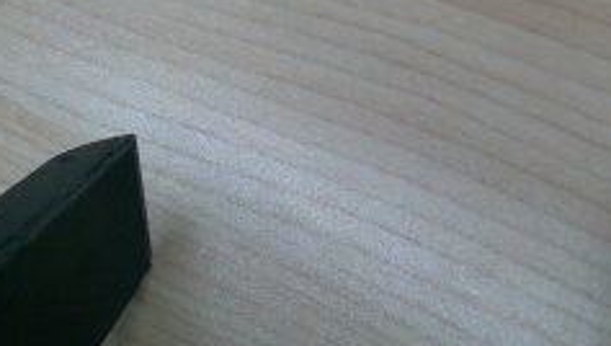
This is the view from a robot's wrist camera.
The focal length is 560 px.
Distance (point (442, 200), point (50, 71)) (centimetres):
8.3
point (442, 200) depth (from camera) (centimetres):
10.1
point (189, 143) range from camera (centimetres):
11.0
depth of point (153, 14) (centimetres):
12.2
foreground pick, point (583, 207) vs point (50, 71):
point (583, 207)
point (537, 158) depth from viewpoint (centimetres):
10.1
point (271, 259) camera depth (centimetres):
10.0
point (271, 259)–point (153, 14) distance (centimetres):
6.0
